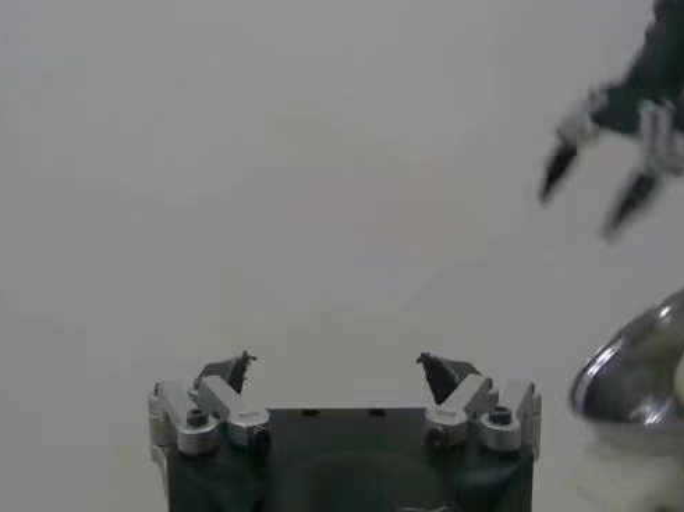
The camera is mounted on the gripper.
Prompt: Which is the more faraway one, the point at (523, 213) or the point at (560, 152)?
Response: the point at (523, 213)

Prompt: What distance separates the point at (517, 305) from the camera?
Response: 0.620 m

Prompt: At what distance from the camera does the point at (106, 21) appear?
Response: 0.590 m

